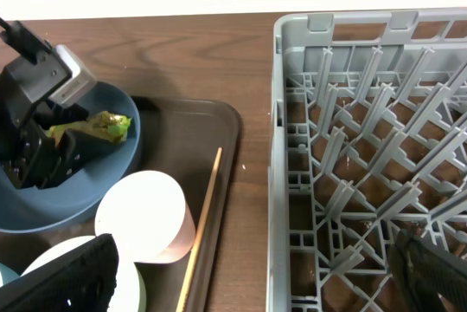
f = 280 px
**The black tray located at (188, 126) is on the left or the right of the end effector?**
left

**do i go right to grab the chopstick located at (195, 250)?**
Nope.

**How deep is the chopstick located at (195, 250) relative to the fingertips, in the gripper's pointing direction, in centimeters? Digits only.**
15.2

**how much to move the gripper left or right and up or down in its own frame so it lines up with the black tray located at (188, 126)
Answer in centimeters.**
left: 8.3, down: 5.2

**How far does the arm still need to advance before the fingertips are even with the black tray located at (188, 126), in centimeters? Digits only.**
28.7

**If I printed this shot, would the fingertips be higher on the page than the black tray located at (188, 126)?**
Nope.

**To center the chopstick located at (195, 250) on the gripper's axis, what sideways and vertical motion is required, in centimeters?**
left: 5.7, down: 14.1

